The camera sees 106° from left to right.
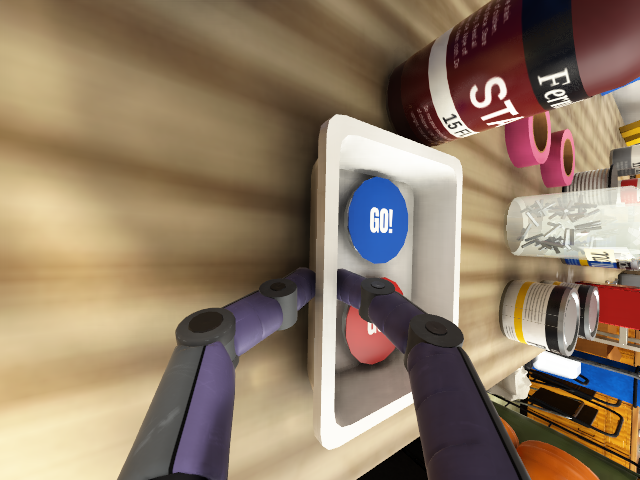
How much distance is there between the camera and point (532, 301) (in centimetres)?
29.0

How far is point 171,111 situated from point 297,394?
16.7cm

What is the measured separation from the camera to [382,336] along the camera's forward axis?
6.83 inches

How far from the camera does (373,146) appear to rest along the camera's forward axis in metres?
0.138

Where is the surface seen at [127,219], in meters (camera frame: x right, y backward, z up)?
(-0.081, -0.102, 0.009)

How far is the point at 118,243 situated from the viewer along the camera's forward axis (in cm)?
10.1

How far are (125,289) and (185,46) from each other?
0.369ft

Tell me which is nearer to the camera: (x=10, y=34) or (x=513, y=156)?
(x=10, y=34)

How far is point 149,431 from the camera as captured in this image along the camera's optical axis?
0.052 m

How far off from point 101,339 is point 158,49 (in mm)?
126

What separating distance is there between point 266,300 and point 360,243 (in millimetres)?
80

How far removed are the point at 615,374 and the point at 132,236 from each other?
2985mm

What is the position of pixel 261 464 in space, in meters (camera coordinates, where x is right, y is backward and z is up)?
(-0.033, -0.138, -0.128)

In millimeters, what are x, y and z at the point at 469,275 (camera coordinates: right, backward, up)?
(165, -268, -39)

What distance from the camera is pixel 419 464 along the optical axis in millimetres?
1498

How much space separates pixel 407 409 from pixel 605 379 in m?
2.775

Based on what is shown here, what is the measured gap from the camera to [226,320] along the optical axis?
86 mm

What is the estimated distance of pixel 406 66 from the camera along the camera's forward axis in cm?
17.0

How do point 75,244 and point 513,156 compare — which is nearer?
point 75,244

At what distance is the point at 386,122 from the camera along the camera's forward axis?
0.619ft

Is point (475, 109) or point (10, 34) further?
point (475, 109)

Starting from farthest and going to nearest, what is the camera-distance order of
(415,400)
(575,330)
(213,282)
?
(575,330) > (213,282) > (415,400)

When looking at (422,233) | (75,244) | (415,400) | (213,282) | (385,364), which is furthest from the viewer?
(422,233)
